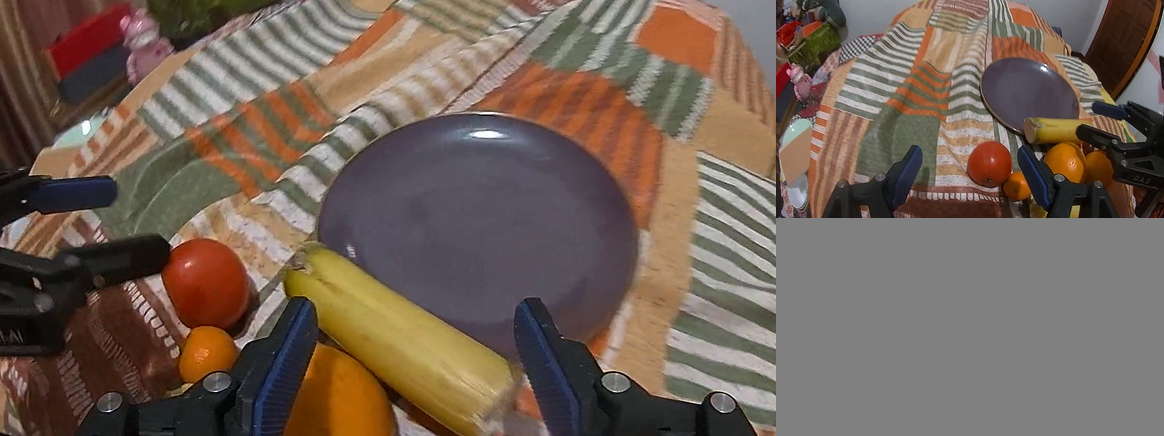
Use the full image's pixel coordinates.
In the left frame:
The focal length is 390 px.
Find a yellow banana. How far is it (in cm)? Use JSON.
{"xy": [400, 335], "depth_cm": 13.7}
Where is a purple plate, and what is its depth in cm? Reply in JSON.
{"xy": [489, 222], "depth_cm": 23.5}
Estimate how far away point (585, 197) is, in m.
0.235
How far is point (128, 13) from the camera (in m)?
0.710
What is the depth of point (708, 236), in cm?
21.6
